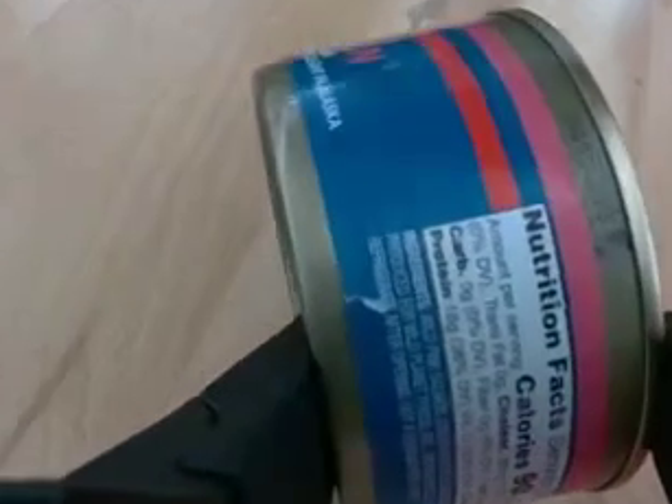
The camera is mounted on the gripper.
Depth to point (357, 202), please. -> 0.084 m
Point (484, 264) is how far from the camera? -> 0.081 m
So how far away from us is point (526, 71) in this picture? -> 0.090 m
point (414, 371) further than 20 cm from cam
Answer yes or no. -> no
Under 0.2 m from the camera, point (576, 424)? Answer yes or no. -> yes
